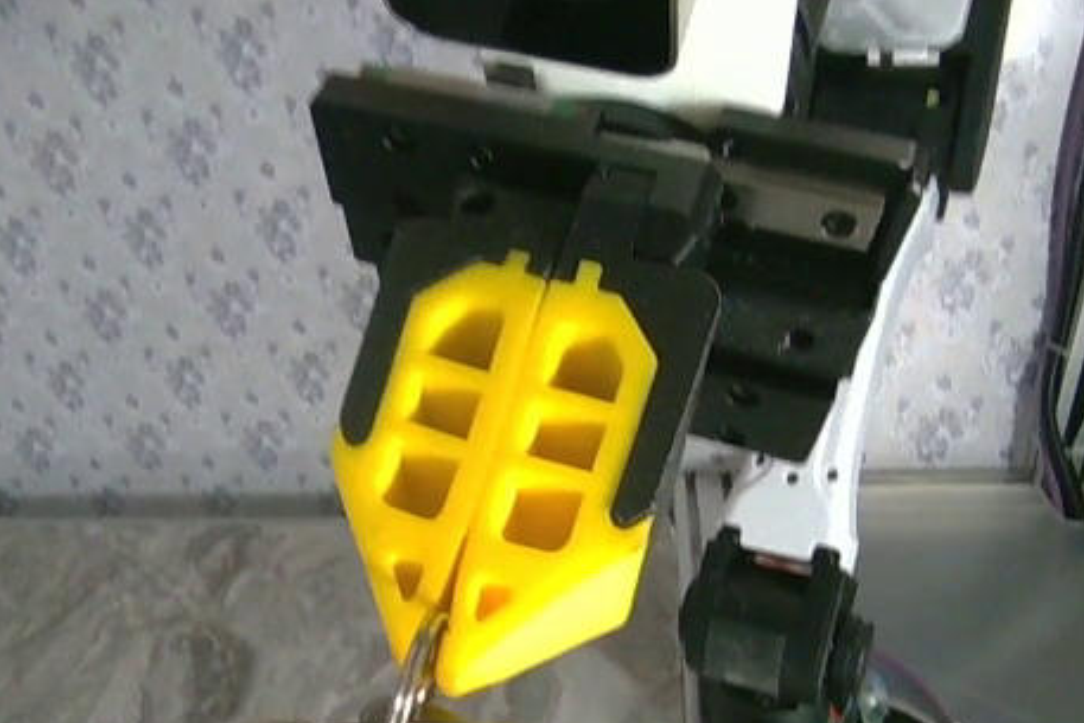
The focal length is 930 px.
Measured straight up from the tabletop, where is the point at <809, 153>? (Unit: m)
Measured up from the tabletop, the point at <809, 153> is at 0.385 m.
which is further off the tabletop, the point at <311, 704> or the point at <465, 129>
Of the point at <311, 704> and the point at <465, 129>, the point at <465, 129> is higher.
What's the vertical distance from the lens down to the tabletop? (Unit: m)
The lens's height over the tabletop is 0.422 m.
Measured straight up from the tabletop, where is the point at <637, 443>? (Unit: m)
Relative to the tabletop, the height of the point at <637, 443> is 0.355 m.
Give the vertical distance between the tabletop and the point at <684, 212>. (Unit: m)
Measured up from the tabletop, the point at <684, 212> is at 0.381 m.
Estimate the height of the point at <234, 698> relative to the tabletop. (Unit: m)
Measured up from the tabletop, the point at <234, 698> is at 0.000 m.
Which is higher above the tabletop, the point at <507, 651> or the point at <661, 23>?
The one that's higher is the point at <661, 23>.
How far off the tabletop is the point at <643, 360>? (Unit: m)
The point at <643, 360> is 0.364 m above the tabletop.
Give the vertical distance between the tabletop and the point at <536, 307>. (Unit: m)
Relative to the tabletop, the height of the point at <536, 307> is 0.371 m.
